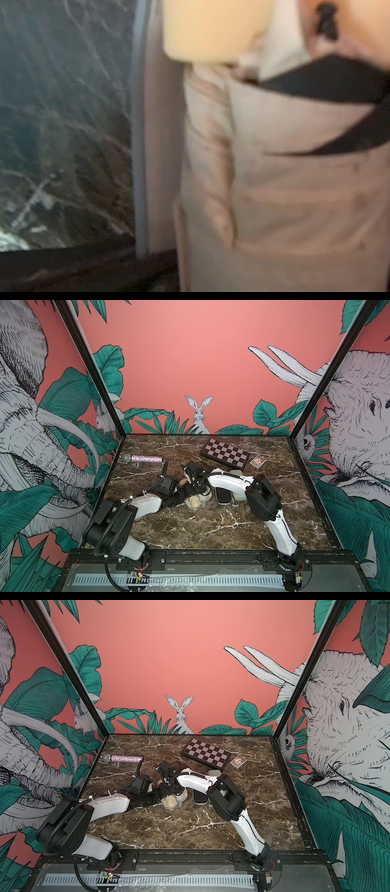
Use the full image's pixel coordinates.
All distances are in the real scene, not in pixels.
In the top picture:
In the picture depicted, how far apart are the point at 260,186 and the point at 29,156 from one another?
113 millimetres

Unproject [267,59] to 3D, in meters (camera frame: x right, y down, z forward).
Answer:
(0.012, -0.014, 0.058)

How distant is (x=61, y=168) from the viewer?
0.146 m

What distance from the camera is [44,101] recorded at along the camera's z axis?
0.141 metres

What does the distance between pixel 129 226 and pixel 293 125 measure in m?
0.093

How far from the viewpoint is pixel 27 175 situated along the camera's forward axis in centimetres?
15.6

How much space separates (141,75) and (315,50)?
69mm

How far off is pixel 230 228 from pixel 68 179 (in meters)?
0.091

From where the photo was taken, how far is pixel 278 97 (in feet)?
0.192

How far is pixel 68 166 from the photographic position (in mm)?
144

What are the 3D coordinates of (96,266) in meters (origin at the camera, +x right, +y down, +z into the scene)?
(-0.023, 0.027, 0.103)

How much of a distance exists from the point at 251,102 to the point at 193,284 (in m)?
0.044

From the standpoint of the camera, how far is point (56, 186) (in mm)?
151

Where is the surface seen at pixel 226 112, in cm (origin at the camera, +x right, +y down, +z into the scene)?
(0.6, -0.6, 6.7)

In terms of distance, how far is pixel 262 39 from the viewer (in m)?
0.059

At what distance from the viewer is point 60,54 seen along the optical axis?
131mm

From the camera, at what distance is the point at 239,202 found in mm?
69

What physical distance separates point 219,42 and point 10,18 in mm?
103
